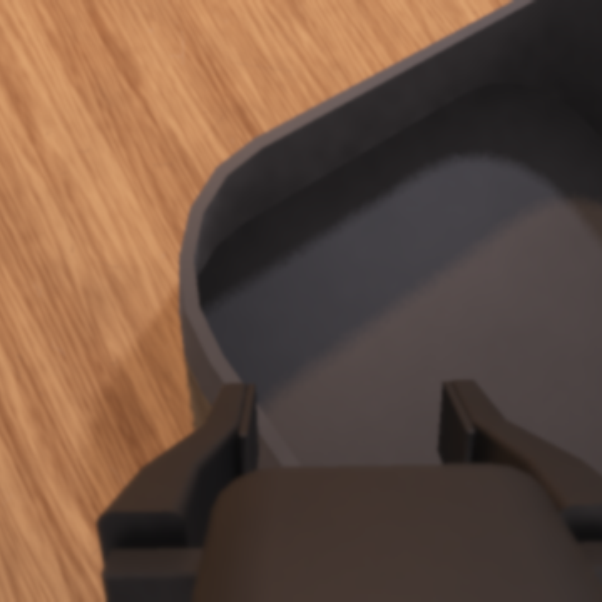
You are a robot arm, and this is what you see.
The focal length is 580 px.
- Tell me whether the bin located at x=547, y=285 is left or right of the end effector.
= right
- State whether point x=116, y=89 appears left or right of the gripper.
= left
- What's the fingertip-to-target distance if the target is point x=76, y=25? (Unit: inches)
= 10.5
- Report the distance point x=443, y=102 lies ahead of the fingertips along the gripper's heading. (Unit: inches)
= 8.6
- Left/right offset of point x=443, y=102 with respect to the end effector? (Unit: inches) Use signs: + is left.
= -2.7
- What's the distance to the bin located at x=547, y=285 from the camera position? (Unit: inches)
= 12.2
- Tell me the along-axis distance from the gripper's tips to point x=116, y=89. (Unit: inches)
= 7.4
